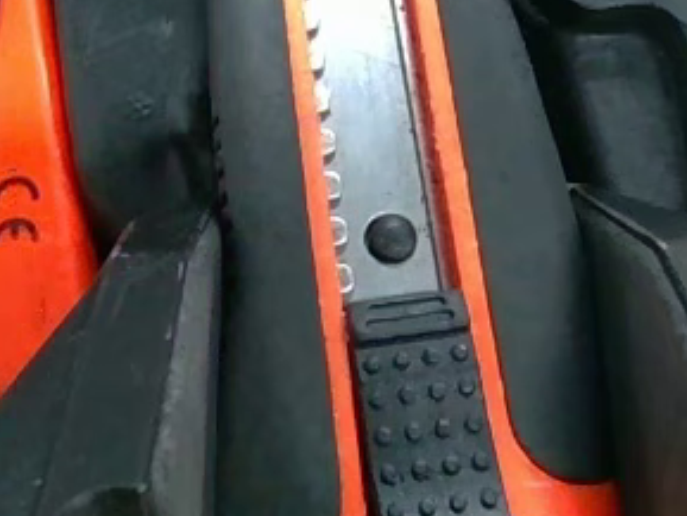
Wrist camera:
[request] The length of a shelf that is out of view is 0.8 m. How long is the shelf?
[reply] 0.8 m
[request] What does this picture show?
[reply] It shows a close-up of an orange and black utility knife between two dark gripper fingers, with another orange and black item at the left.
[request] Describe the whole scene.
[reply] An orange and black utility knife fills the middle of the view, with a metal strip and a bumpy black slider running along it. Dark gripper fingers reach in from the left and right sides. Part of another orange and black object is at the left edge, and a black shape with a recess is at the top right.
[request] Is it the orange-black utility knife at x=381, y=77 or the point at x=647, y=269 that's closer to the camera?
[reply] the point at x=647, y=269
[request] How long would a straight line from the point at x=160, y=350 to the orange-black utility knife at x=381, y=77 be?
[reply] about 0.044 m
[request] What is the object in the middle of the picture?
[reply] It is a utility knife with a sliding button.
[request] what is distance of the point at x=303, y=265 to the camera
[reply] about 0.095 m
